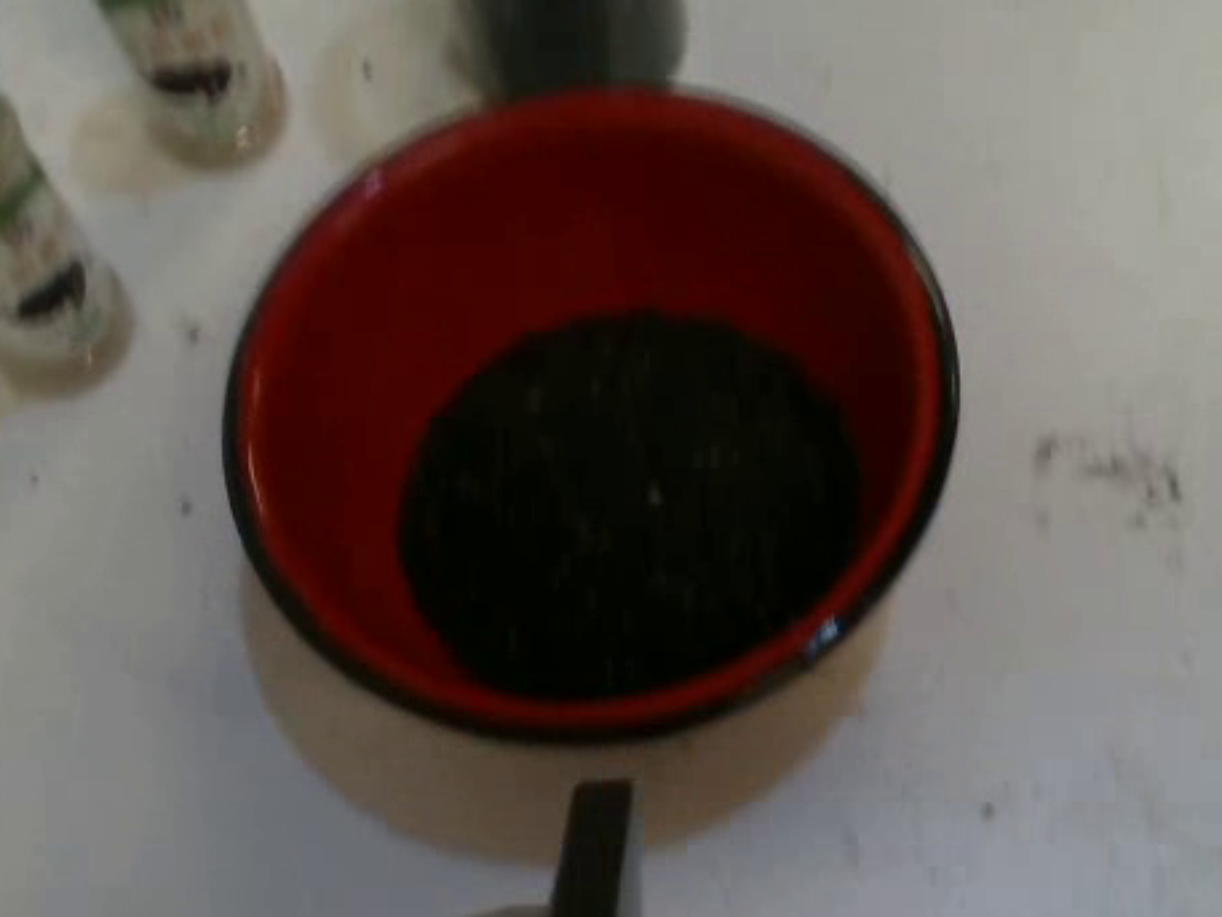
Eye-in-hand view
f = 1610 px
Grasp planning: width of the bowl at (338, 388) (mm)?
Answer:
Approximately 154mm.
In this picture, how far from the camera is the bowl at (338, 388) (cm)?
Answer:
Approximately 37.3cm.
